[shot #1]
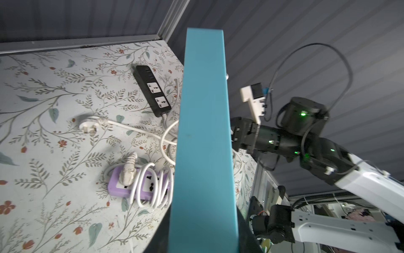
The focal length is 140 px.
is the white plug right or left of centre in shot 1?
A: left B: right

A

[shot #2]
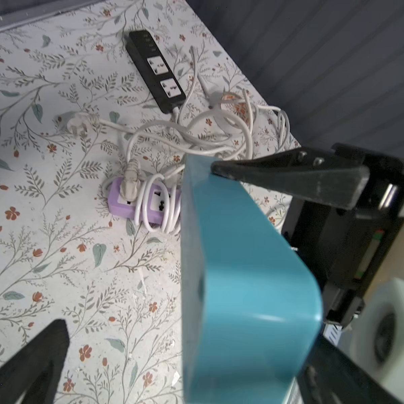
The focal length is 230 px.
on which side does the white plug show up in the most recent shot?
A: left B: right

A

